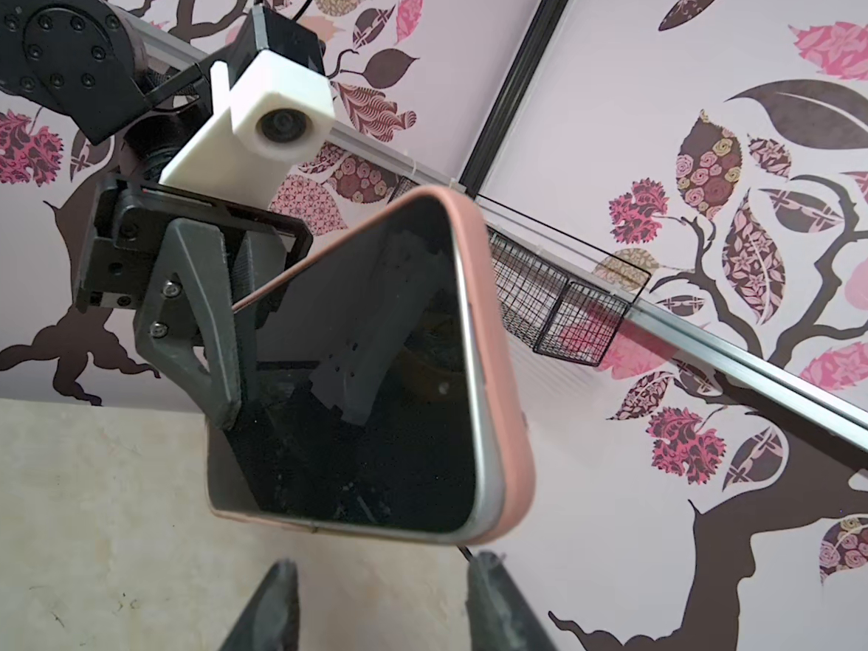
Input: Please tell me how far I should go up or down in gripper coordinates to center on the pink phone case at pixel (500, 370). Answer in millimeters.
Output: up: 33 mm
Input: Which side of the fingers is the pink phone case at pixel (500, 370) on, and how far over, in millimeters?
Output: right: 22 mm
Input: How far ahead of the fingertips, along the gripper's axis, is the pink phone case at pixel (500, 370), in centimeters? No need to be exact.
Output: 2 cm
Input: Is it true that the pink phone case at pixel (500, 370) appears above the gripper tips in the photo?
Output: yes
